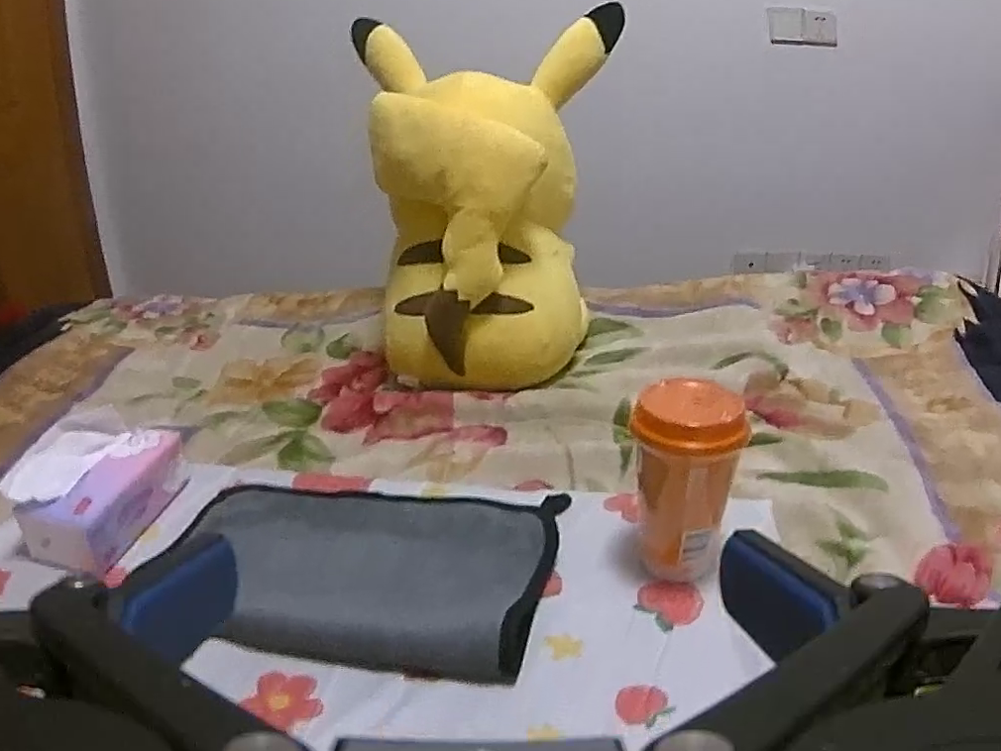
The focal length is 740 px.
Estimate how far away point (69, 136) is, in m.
1.816
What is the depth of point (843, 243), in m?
1.708
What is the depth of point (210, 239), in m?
1.982
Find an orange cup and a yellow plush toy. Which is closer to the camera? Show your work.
Orange cup: pixel (690, 424), depth: about 45.4 cm
Yellow plush toy: pixel (476, 173), depth: about 74.1 cm
Depths: 45.4 < 74.1
Closer to the camera: orange cup
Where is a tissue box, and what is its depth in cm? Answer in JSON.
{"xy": [79, 531], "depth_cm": 51.0}
